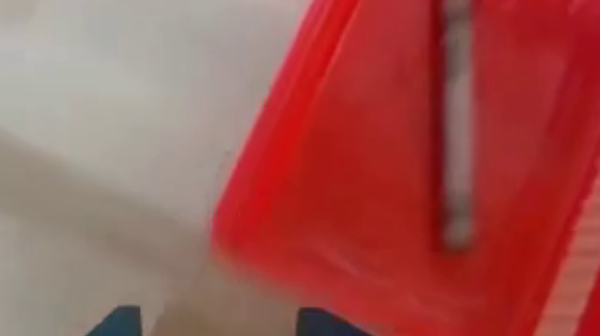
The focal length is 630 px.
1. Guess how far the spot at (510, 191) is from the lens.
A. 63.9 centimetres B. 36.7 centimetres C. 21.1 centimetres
C. 21.1 centimetres
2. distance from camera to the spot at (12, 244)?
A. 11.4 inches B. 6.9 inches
B. 6.9 inches
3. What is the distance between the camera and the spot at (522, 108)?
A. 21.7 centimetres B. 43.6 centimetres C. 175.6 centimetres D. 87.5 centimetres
A. 21.7 centimetres
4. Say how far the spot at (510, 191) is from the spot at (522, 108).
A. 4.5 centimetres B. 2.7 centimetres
B. 2.7 centimetres
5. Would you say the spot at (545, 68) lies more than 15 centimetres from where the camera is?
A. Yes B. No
A. Yes
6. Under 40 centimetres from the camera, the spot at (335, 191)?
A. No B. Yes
B. Yes
